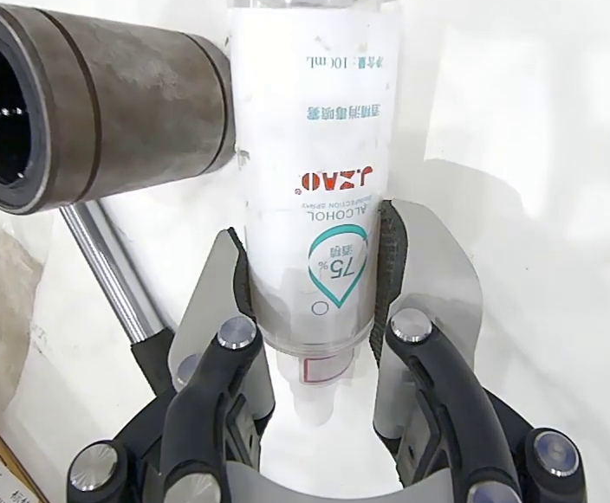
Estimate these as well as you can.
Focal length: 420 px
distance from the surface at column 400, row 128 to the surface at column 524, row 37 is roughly 4 cm
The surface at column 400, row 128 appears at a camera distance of 12 cm.
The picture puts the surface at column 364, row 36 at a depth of 7 cm.
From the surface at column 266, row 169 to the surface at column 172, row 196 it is 10 cm.
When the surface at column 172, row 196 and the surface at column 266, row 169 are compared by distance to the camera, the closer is the surface at column 266, row 169.
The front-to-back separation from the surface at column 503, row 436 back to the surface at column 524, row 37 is 3 cm.
